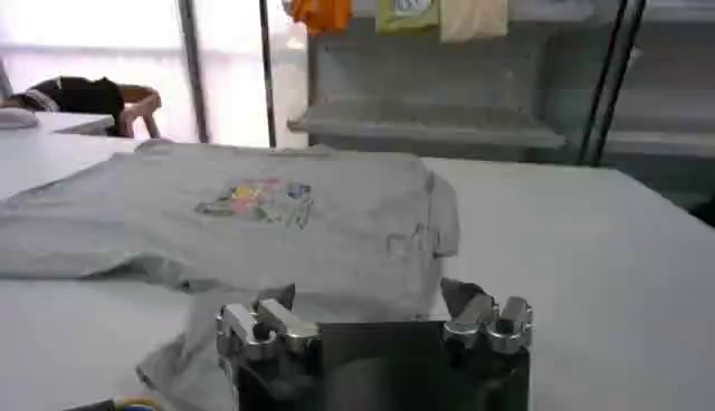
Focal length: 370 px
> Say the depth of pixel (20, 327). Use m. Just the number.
0.280
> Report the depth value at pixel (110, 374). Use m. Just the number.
0.243
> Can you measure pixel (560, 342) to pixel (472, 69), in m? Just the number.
1.380
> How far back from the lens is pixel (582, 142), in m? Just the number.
1.051
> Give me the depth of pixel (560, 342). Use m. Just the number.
0.277
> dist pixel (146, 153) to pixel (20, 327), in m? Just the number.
0.477
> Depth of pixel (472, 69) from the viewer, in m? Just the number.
1.455
